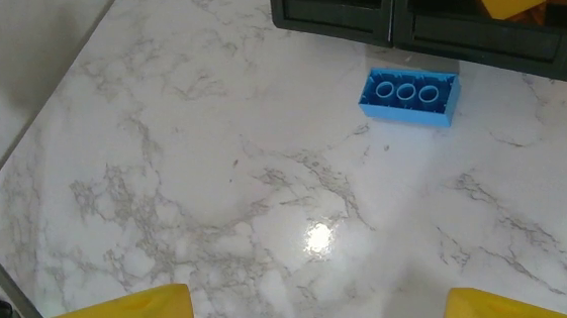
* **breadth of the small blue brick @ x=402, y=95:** 3.6 centimetres
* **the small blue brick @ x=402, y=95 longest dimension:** 6.6 centimetres
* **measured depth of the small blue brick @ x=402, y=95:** 28.2 centimetres
